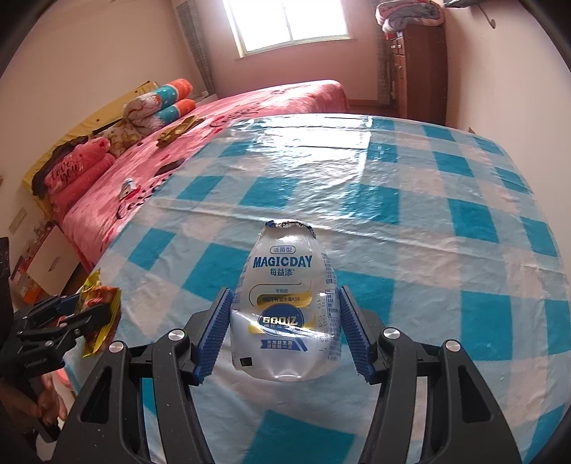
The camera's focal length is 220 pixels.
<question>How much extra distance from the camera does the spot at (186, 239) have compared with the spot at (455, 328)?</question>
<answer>Approx. 11.2 cm.</answer>
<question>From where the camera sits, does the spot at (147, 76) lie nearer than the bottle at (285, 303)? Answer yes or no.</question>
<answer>No.</answer>
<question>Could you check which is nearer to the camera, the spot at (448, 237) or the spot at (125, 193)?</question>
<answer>The spot at (448, 237).</answer>
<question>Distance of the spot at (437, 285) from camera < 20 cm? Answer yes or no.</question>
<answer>Yes.</answer>
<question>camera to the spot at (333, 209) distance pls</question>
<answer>Approx. 20.9 cm.</answer>
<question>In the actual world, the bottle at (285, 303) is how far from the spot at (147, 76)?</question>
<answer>Approx. 312.1 cm.</answer>
